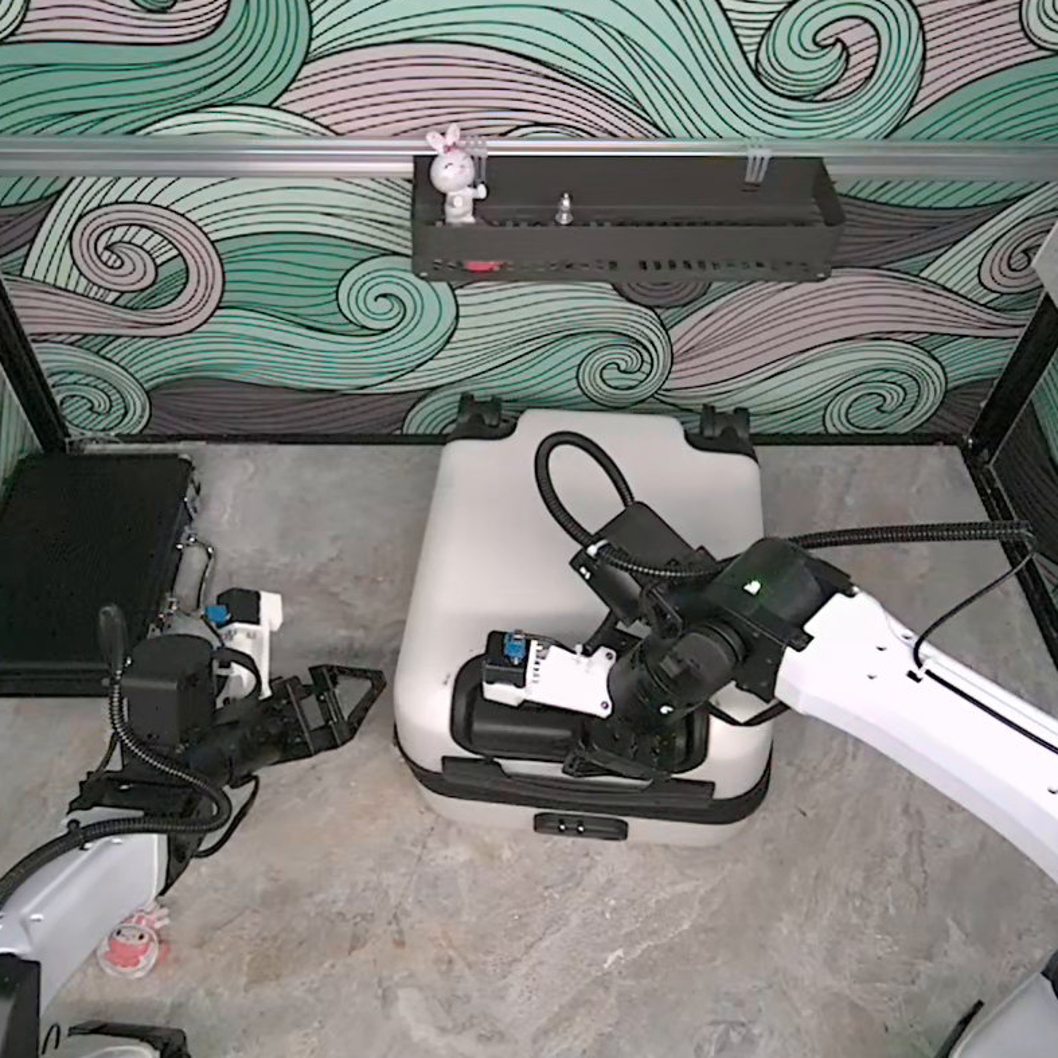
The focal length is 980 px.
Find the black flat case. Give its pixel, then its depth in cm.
(73, 576), 106.7 cm
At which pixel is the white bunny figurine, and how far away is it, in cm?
(452, 170), 89.6 cm
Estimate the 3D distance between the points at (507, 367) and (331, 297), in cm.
22.8
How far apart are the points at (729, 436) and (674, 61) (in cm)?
35.7
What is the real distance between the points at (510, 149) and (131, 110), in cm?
37.2
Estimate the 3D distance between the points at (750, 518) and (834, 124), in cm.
41.3
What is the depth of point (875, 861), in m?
0.89
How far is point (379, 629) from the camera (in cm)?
104.9
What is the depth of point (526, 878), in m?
0.88
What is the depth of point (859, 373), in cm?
120.9
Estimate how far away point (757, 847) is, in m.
0.90
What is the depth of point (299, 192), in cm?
102.9
